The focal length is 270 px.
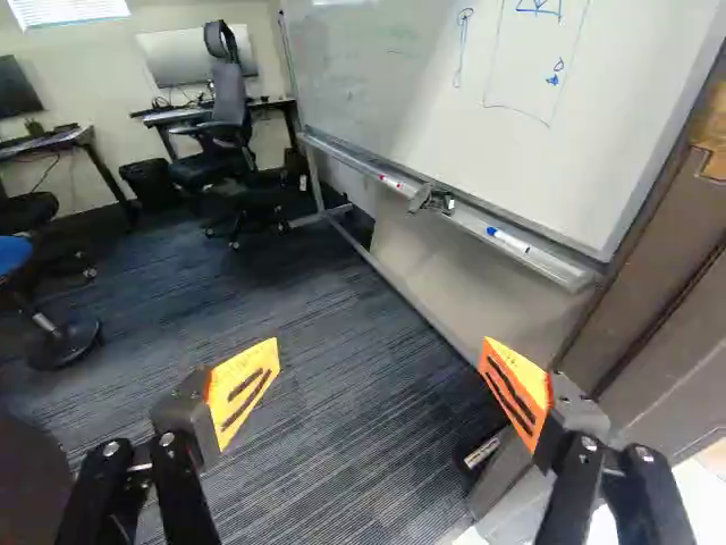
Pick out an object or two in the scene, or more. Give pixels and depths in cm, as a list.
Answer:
- tabletop (171,115): 208.6 cm
- smooth whiteboard (534,148): 55.4 cm
- dark office chair (229,108): 172.5 cm

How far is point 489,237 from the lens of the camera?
2.224ft

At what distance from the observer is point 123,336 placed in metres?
1.360

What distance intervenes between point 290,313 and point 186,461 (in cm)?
139.6

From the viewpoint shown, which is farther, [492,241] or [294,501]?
[294,501]

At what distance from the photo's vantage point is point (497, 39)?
0.535m

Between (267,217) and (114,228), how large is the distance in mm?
1355

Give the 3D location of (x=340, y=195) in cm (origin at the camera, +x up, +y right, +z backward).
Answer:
(77.6, -28.7, -240.7)

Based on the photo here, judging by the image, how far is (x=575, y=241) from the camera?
55.2 centimetres

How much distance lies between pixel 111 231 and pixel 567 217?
3151 mm

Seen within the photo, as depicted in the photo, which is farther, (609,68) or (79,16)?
(79,16)

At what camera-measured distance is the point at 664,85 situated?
360 mm

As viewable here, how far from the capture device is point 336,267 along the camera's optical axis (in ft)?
5.644

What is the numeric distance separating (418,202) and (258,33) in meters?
2.767

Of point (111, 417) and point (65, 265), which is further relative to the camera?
point (65, 265)

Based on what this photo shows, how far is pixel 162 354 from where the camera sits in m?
1.266

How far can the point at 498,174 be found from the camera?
2.131ft

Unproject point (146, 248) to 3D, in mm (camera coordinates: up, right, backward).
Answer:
(263, -1706, -2018)
